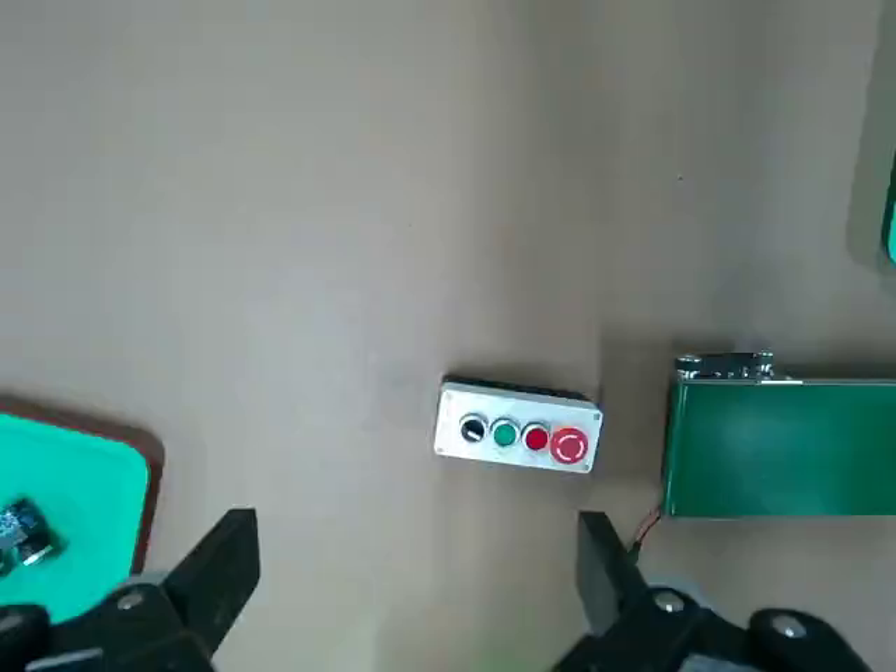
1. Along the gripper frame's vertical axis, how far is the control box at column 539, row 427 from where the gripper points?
down: 0.087 m
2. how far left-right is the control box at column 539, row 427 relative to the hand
right: 0.094 m
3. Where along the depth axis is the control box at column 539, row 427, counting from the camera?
0.561 m
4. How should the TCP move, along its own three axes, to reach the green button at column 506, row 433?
right: 0.059 m, down: 0.092 m, forward: 0.395 m
